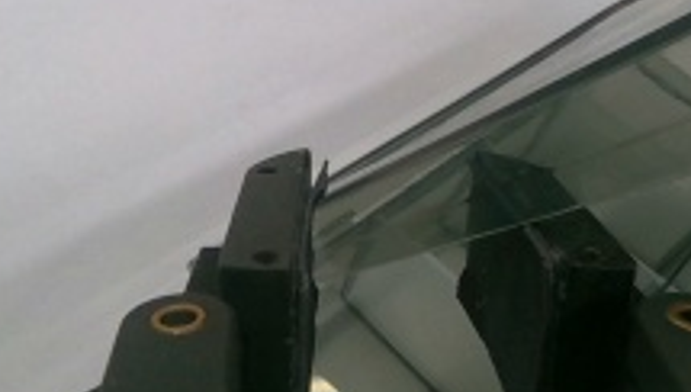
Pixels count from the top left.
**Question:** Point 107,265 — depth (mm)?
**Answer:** Around 200 millimeters.

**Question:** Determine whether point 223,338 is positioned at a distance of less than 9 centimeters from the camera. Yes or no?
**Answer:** Yes.

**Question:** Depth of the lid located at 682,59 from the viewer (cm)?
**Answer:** Roughly 6.8 centimeters from the viewpoint.

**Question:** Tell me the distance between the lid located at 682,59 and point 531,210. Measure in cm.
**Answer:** Just about 2.2 centimeters.

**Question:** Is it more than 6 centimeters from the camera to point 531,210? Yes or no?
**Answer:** Yes.

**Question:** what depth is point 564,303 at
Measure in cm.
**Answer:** 7.5 centimeters or so.

